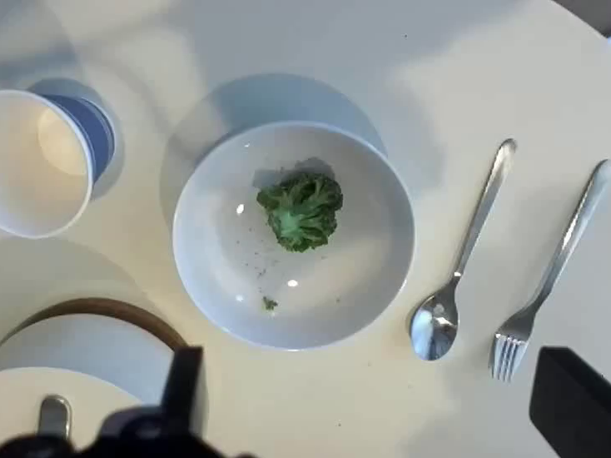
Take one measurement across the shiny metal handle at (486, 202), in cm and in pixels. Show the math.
Actual size ≈ 11.7 cm
Edges: (458, 278), (511, 139)
Size in pixels = √((511 - 458)² + (278 - 139)²) = 149 px
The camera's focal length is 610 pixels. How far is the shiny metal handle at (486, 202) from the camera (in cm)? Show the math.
Depth = focal length × actual size / size in pixels = 610 × 11.7 / 149 = 47.9 cm
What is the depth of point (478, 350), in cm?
54.8
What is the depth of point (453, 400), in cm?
57.0
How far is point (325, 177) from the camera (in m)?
0.468
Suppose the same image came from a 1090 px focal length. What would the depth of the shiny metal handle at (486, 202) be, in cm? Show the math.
Depth = focal length × actual size / size in pixels = 1090 × 11.7 / 149 = 85.6 cm
